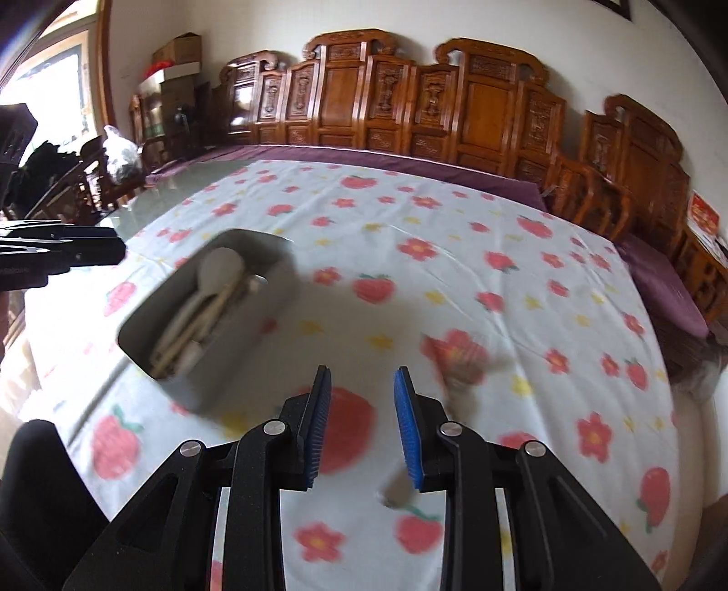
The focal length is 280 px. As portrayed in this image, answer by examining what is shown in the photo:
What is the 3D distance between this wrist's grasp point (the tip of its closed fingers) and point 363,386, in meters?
0.11

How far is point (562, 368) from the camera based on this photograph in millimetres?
245

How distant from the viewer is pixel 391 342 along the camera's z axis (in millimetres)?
272

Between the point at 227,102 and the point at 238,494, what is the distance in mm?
2066

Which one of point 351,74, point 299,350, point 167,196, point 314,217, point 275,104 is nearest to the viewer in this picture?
point 299,350

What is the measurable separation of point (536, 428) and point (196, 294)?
0.38 meters

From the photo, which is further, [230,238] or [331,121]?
[331,121]

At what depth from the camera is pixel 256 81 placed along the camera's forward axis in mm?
1187

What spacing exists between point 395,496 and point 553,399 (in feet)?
0.58

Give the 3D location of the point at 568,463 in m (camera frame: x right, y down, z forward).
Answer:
(0.186, 0.142, 0.171)

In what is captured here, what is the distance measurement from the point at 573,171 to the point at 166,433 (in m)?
1.09

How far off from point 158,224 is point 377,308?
20.39 inches

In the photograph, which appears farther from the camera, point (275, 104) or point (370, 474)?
point (275, 104)

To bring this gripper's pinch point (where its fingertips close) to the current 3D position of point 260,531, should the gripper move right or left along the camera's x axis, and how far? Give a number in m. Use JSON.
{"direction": "left", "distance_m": 0.022}

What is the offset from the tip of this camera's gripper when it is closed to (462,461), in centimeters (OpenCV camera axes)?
(2.5, 0.4, -6.7)

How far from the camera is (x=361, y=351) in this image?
26.5cm

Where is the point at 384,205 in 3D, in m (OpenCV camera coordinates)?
(0.040, -0.183, 0.484)

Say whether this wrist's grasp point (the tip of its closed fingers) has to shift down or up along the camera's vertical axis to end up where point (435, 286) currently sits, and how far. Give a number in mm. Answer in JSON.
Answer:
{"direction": "up", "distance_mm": 62}

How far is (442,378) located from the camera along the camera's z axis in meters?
0.24

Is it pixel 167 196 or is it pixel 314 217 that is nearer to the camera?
pixel 314 217

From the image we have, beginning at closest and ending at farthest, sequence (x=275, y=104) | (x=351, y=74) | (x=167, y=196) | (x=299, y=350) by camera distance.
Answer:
(x=299, y=350) < (x=167, y=196) < (x=351, y=74) < (x=275, y=104)

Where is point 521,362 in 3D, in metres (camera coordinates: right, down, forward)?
(0.164, 0.057, 0.253)

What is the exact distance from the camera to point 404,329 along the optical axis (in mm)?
285

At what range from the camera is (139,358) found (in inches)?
8.94

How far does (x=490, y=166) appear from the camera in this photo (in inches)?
39.99

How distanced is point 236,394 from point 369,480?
137 millimetres

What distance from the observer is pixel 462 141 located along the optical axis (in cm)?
101.3
